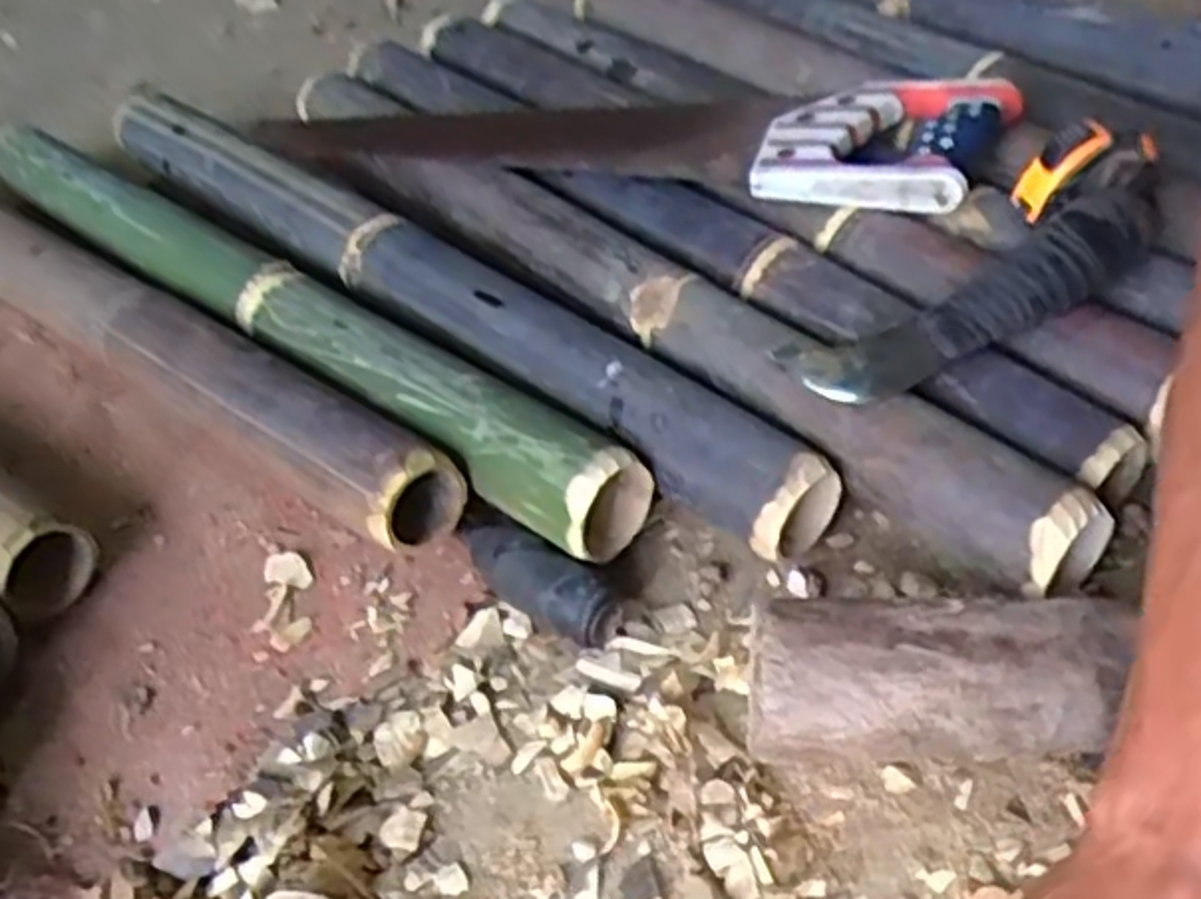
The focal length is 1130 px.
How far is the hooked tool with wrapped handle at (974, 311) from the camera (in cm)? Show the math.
Endpoints: (803, 384), (1157, 172)
True size ≈ 21.5 cm
Size in pixels = √((1157 − 803)² + (384 − 172)²) = 413 px
Depth = focal length × true size / size in pixels = 1130 × 21.5 / 413 = 58.8 cm
